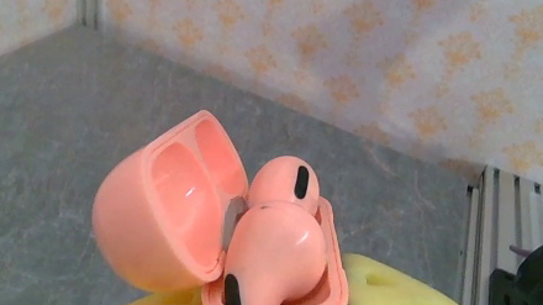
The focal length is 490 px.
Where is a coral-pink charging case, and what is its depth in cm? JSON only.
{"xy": [183, 252], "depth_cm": 6.3}
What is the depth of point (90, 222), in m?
0.508
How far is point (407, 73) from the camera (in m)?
0.720
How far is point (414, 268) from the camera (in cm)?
54.0
